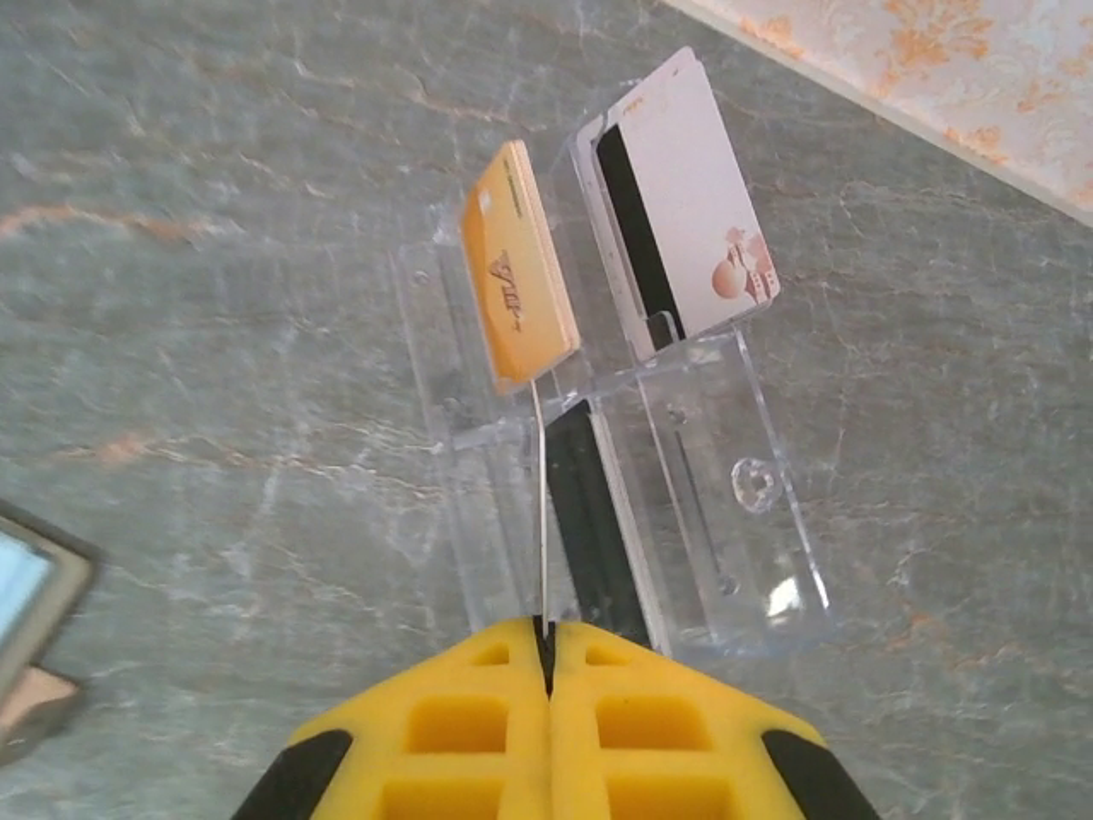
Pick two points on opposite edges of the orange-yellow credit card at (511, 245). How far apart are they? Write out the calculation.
Actual size ≈ 8.7 cm
Opposite edges: (492, 161), (540, 374)
Size in the image = sqrt((540 - 492)^2 + (374 - 161)^2) = 218 px
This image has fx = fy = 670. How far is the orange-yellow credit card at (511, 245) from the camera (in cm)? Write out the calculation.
Depth = focal length * actual size / size in the image = 670 * 8.7 / 218 = 26.7 cm
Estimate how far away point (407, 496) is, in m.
0.285
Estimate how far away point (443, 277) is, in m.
0.310
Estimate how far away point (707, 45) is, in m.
0.373
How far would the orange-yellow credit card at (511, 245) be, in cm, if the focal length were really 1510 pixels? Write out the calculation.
Depth = focal length * actual size / size in the image = 1510 * 8.7 / 218 = 60.3 cm
